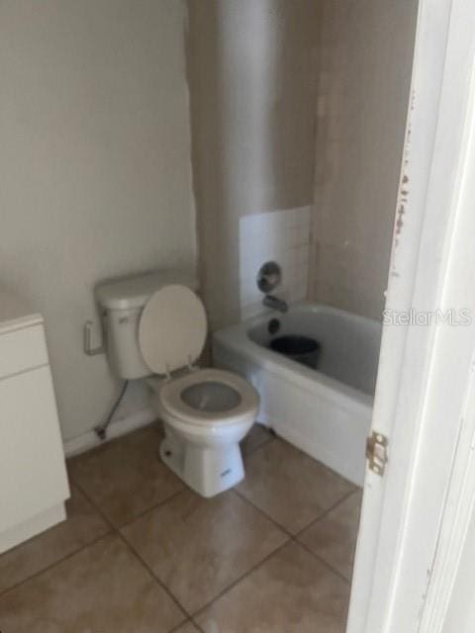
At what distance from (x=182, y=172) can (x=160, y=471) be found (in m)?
1.24

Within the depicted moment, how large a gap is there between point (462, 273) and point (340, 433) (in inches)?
62.3

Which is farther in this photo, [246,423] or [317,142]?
[317,142]

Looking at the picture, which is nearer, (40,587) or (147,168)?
(40,587)

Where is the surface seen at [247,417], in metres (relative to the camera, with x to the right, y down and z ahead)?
(0.04, 0.36, 1.82)

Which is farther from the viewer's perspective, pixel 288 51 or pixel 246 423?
pixel 288 51

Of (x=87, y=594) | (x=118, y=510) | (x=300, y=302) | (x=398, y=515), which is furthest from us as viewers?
(x=300, y=302)

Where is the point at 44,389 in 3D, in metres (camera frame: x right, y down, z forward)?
(-0.60, 0.22, 1.58)

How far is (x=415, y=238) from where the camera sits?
528 mm

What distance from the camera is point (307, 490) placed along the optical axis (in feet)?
6.53

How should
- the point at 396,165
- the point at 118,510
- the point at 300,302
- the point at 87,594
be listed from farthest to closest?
the point at 300,302, the point at 396,165, the point at 118,510, the point at 87,594

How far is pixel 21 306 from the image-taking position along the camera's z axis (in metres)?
1.57

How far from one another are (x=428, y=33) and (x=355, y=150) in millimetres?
2000

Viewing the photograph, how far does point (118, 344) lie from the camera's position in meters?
2.00

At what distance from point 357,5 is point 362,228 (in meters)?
0.95

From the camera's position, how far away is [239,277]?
243 centimetres

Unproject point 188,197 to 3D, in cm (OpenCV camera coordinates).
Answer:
(-21, -51, 219)

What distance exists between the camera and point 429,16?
1.53 feet

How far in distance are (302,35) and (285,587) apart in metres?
2.19

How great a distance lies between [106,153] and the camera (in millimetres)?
1899

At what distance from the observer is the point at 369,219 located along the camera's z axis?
2.41 m

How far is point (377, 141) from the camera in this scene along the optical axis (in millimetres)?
2271

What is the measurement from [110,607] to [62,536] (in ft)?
1.16
